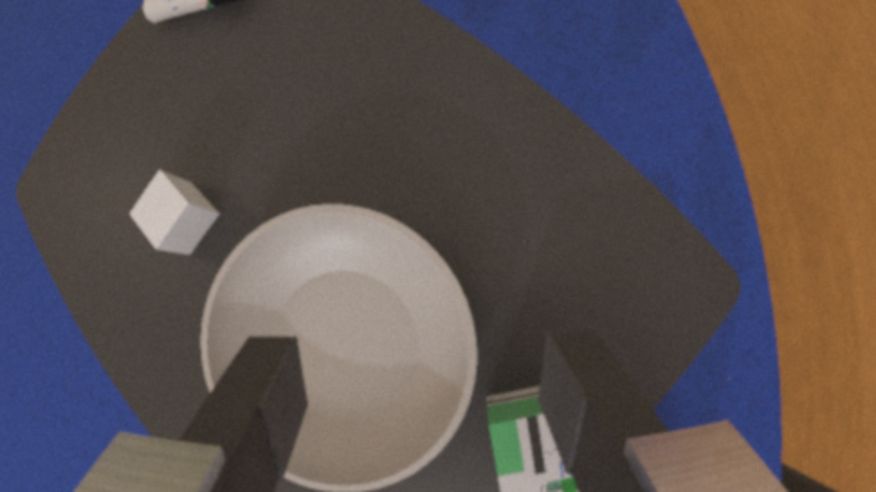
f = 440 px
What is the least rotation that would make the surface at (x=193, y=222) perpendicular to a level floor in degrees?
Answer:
0°
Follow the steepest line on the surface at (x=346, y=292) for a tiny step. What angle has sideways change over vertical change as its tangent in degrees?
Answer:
90°
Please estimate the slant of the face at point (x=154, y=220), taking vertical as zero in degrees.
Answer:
90°
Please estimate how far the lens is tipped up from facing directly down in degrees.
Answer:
8°
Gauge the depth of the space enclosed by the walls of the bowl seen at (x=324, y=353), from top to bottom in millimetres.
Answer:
24 mm
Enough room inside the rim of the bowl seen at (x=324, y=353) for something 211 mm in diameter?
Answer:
No
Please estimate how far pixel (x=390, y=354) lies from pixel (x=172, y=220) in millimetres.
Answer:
118 mm
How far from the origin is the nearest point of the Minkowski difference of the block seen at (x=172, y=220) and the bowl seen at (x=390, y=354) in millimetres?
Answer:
36 mm
